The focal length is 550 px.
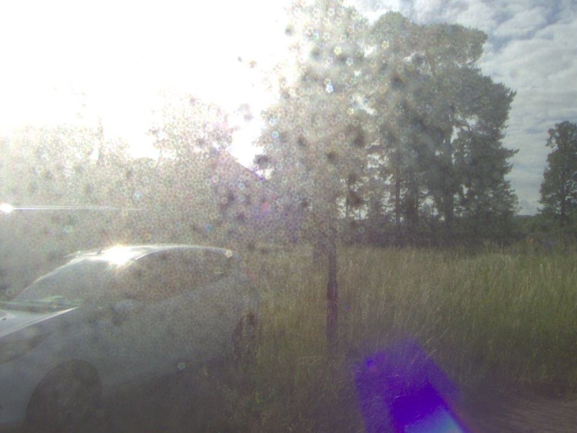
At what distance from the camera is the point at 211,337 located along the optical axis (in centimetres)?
600

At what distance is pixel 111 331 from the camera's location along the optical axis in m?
4.86

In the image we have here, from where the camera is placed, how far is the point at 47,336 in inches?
173

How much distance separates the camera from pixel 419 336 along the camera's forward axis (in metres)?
4.68

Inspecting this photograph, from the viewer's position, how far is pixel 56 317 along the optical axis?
4584 millimetres

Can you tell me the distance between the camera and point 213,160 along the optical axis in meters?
61.9

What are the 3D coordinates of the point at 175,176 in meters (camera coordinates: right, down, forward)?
(-14.02, -4.78, 70.02)

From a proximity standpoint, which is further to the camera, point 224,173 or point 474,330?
point 224,173

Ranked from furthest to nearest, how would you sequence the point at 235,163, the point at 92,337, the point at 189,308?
the point at 235,163 > the point at 189,308 > the point at 92,337

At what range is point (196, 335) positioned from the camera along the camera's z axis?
5794 mm

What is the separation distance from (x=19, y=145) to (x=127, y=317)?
68.3m

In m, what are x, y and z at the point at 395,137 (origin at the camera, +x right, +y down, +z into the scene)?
(10.99, -7.76, 56.90)

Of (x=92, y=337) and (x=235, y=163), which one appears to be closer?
(x=92, y=337)

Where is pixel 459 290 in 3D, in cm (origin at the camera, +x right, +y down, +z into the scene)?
(208, 86, 666)

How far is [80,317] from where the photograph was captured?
471 centimetres

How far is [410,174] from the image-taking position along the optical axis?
53.9 m

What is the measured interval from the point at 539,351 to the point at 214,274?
150 inches

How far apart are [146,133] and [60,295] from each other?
66.0 m

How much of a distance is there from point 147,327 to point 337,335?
1.78 metres

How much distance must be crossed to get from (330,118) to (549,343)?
3574 millimetres

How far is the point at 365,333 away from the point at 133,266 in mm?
2322

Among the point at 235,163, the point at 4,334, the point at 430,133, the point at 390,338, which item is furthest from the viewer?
the point at 235,163
